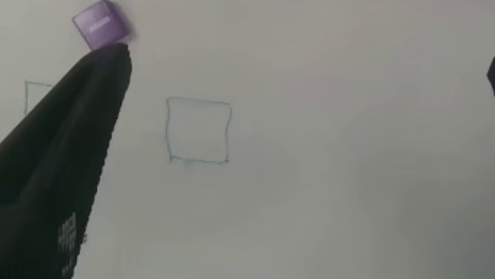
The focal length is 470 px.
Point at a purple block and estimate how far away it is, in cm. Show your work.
Location: (99, 22)
Opposite edges: (82, 37), (120, 14)
Span in the image = sqrt((120 - 82)^2 + (37 - 14)^2) = 44 px
Physical span ≈ 3.3 cm
Distance from the camera = focal length * physical span / span in the image = 470 * 3.3 / 44 = 35.2 cm
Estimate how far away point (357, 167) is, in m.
0.377
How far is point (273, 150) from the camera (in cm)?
37.4
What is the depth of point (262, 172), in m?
0.374
